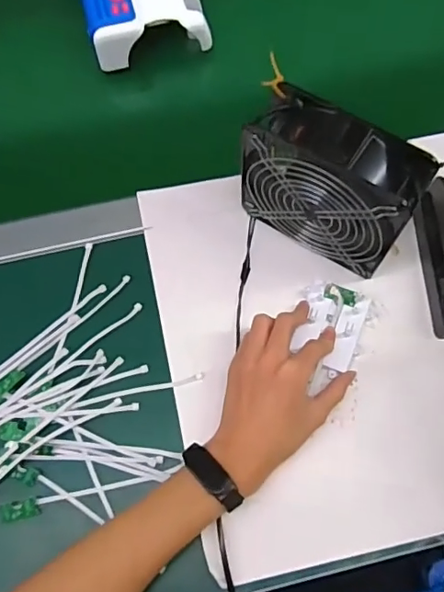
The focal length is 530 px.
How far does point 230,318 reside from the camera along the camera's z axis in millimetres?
510

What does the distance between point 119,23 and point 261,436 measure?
0.458 m

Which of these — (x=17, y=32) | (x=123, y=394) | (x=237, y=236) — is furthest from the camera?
(x=17, y=32)

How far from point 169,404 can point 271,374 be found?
11.0 cm

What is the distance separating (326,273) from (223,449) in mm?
208

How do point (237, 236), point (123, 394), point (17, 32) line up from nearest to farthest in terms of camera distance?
point (123, 394) → point (237, 236) → point (17, 32)

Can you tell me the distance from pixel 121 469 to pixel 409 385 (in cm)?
27.3

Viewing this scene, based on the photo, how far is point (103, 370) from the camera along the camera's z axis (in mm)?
493

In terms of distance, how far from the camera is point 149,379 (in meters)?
0.494

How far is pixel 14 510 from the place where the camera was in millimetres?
451

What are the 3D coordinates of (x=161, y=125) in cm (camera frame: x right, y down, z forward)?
(-8.1, -22.6, 70.3)

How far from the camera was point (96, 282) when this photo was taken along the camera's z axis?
0.529m

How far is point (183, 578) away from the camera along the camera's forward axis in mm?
436

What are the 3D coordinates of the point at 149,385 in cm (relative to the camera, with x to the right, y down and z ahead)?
(-6.8, 8.4, 49.3)

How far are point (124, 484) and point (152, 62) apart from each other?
508 mm

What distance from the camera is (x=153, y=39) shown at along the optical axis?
66.3cm

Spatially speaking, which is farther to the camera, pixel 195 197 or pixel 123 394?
pixel 195 197

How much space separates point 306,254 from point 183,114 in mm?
285

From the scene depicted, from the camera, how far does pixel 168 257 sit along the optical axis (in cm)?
53.9

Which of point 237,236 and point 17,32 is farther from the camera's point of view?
point 17,32

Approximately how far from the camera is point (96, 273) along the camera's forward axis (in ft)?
1.742

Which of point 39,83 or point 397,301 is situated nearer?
point 397,301

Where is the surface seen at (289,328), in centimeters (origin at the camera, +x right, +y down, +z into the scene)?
(5.8, 2.9, 45.8)
